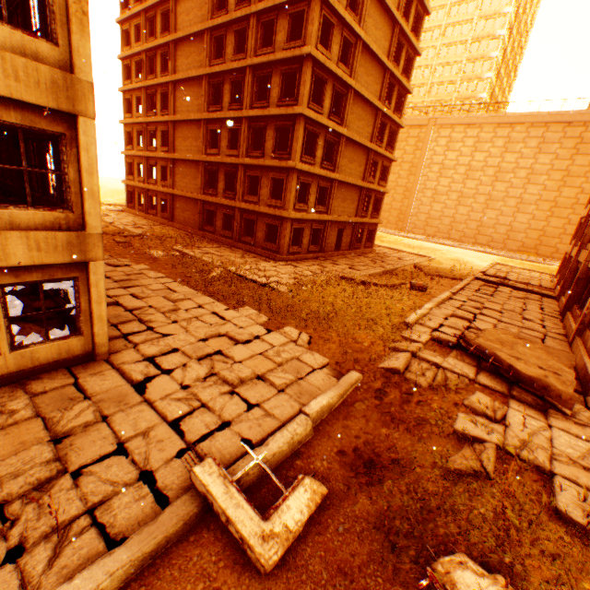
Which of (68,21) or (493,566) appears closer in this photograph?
(493,566)

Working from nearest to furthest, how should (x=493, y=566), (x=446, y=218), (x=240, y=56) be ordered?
(x=493, y=566) < (x=240, y=56) < (x=446, y=218)

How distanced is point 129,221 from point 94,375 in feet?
84.5

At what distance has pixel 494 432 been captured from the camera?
6.12 m

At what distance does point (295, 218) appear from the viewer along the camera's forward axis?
67.1 ft

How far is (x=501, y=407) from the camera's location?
7.09m

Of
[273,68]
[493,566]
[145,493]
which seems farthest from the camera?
[273,68]

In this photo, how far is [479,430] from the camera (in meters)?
6.15

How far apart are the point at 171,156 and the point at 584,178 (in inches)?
1995

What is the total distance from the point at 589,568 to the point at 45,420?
9.00 metres

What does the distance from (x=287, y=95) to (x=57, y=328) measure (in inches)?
973

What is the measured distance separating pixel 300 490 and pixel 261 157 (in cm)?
2092

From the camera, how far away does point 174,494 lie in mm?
4719

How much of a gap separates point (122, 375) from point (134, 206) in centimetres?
3263

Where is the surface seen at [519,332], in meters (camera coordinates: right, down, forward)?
(9.33, 1.55, 12.27)

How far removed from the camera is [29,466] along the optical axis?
15.5ft

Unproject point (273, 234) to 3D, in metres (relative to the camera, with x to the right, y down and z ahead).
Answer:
(-2.06, -5.74, 28.05)

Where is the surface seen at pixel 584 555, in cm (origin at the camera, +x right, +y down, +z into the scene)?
(399, 358, 406)

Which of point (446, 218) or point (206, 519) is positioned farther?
point (446, 218)

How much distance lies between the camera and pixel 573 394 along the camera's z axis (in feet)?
23.2

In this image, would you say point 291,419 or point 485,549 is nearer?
point 485,549

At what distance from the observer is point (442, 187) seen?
49.2 metres

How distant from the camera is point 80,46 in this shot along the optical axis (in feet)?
18.5
